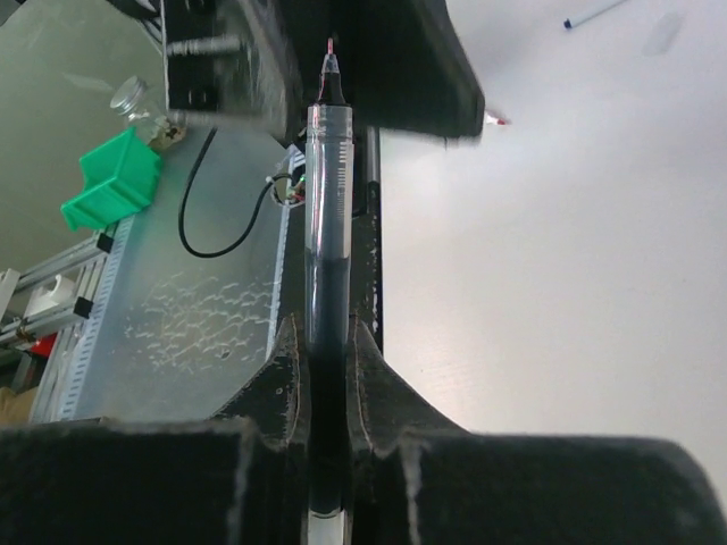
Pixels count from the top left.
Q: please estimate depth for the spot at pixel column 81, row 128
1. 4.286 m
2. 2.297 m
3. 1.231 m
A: 2
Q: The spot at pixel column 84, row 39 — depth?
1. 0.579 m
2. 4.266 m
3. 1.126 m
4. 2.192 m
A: 4
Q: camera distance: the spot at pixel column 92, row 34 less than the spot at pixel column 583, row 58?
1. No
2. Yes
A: 1
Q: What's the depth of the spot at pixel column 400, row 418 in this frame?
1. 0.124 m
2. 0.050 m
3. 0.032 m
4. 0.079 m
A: 4
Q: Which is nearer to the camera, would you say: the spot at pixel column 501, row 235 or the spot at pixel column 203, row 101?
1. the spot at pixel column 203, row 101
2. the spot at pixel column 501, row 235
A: 1
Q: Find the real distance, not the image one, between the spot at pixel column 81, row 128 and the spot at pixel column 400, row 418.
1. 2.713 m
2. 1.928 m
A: 1
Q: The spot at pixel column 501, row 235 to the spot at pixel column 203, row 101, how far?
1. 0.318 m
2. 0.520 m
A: 1
